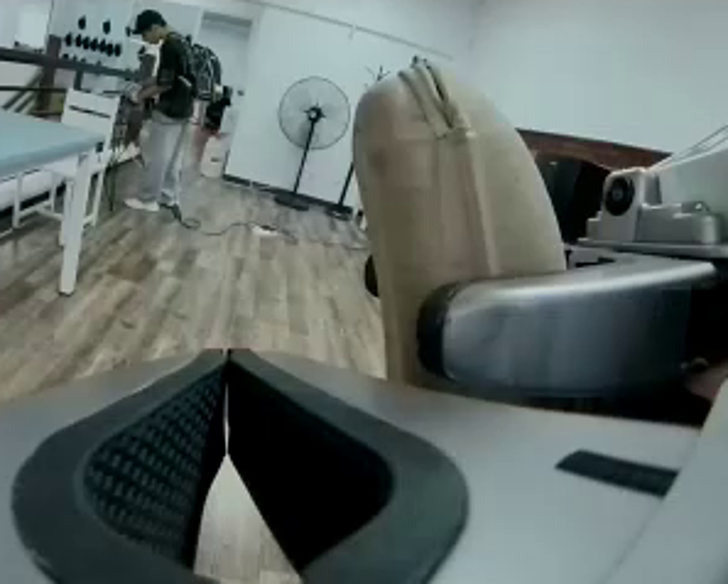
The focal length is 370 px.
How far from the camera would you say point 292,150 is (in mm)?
3976

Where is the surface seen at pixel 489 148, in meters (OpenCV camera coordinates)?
(0.041, -0.042, 0.116)

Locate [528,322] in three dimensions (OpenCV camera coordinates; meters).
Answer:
(0.041, 0.009, 0.099)

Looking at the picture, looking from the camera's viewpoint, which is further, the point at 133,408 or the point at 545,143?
the point at 545,143

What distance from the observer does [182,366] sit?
3.81 inches

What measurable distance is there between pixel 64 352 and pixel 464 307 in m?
1.483

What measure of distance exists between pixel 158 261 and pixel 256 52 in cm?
285.0

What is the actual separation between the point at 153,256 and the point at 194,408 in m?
2.184

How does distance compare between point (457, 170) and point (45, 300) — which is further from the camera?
point (45, 300)

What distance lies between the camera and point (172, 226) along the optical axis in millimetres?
2385

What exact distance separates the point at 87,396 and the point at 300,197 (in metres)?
4.330

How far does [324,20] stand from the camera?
3.386 metres

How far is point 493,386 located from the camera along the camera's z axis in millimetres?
105

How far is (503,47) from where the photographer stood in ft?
11.452

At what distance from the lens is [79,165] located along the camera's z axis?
107.2cm

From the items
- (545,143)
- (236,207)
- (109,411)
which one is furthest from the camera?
(236,207)

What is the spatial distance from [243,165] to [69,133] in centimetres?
313.4

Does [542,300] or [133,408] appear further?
[542,300]

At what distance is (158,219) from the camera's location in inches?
94.24

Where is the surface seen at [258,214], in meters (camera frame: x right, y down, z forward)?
(-0.959, -0.696, 3.348)

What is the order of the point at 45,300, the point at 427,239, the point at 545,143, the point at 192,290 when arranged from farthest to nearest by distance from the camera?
the point at 545,143
the point at 192,290
the point at 45,300
the point at 427,239

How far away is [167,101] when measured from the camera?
2055 mm

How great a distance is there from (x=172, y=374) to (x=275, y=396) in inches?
1.08
